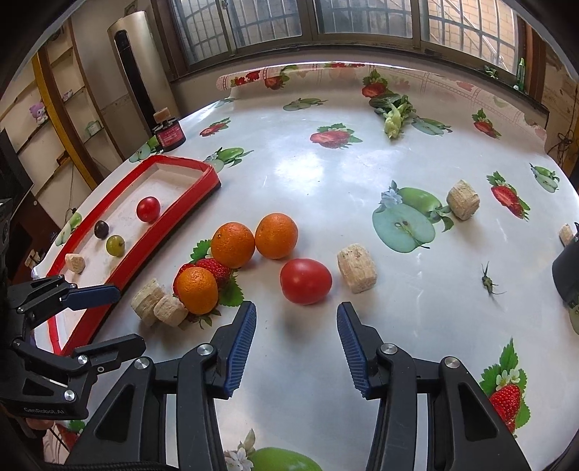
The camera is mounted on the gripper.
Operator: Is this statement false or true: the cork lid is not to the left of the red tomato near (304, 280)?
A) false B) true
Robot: A
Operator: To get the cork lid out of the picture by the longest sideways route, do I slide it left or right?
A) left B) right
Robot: B
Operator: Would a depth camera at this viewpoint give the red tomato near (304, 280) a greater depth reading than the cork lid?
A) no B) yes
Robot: A
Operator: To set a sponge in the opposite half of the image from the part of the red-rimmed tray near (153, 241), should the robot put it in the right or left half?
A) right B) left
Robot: A
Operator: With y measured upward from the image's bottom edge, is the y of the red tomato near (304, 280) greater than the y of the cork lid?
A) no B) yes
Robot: A
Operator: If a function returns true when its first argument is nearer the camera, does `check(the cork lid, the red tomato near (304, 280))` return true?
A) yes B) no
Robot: B
